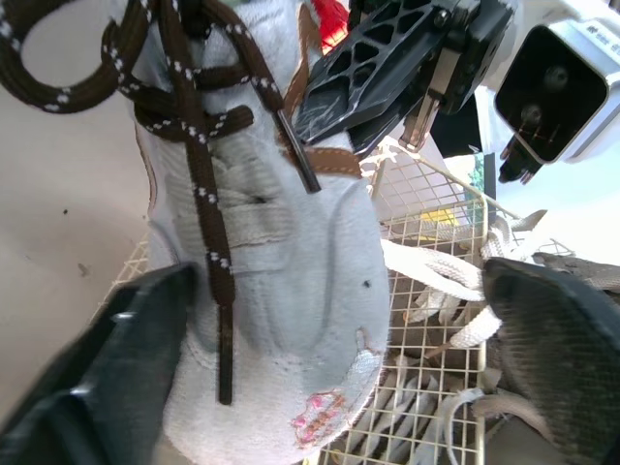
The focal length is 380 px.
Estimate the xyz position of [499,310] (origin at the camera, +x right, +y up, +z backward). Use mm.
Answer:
(47, -19, -94)

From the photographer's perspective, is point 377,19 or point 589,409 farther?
point 377,19

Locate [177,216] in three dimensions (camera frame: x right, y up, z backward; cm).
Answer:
(-3.3, 0.5, -9.4)

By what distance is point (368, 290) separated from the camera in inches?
3.94

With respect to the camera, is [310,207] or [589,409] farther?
[310,207]

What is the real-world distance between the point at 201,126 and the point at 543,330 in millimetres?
82

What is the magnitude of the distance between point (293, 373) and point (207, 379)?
21 mm

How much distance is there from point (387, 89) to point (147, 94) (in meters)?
0.067

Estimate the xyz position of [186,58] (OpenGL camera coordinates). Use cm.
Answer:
(-2.6, 3.7, -7.8)

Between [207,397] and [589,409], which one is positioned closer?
[589,409]

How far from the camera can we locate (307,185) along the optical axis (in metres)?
0.096

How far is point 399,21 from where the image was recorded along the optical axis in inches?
4.74

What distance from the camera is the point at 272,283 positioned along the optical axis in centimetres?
9.2

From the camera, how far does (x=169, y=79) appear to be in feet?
0.265

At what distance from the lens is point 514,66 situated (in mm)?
147

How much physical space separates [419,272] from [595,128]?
0.285ft

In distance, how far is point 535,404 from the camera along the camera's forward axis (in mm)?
79

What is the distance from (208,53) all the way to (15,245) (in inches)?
6.90

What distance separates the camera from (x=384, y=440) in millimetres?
219

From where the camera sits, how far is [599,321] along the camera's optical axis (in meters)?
0.062
